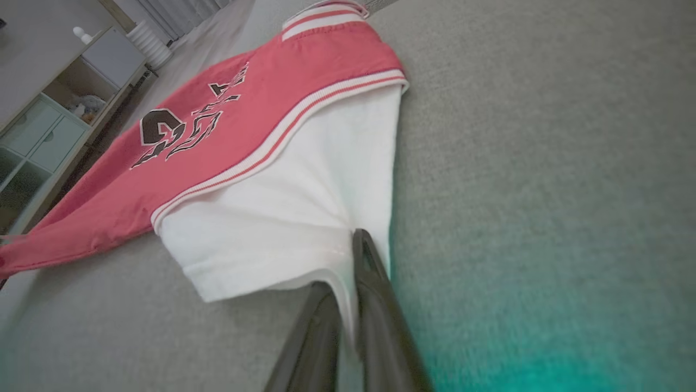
Which one is closer to the lens, the point at column 150, row 234 or the point at column 216, row 20, in this image? Answer in a sentence.
I'd say the point at column 150, row 234.

Depth of the garment at pixel column 261, row 136 from the viewer in centimeters? Tell me briefly.
About 16.1cm.

quick q: the point at column 190, row 113 farther from cam than the point at column 422, row 159? Yes or no?
yes

How far is the point at column 584, row 92 to the garment at pixel column 261, row 136 in centimeters? Answer in a sentence.
My estimate is 15.4cm.

